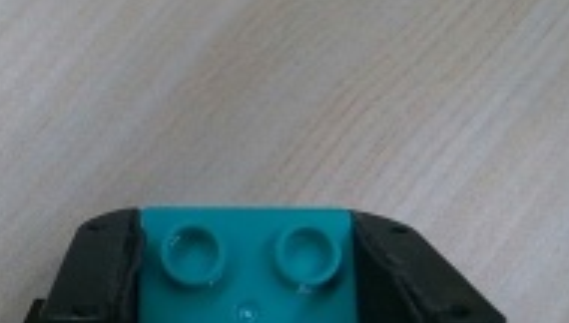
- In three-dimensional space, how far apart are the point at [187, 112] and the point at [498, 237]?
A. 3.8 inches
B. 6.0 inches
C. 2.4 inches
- C
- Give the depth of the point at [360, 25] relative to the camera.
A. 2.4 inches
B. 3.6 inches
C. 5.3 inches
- C
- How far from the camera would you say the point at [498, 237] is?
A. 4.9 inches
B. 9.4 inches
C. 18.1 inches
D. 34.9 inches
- A
